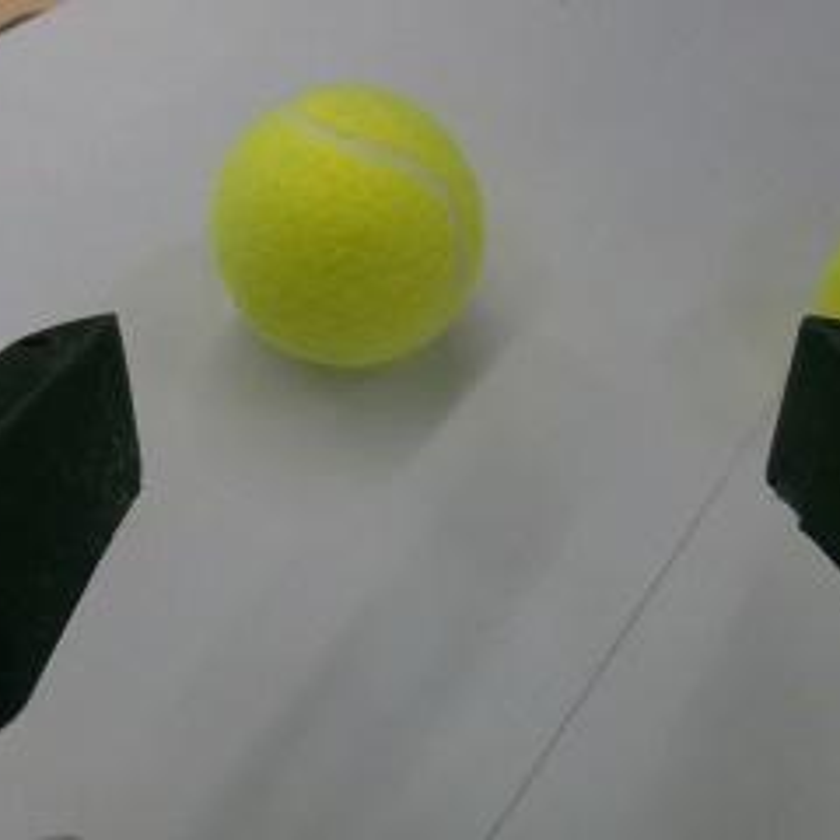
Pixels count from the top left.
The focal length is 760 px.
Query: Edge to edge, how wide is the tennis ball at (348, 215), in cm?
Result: 6.1
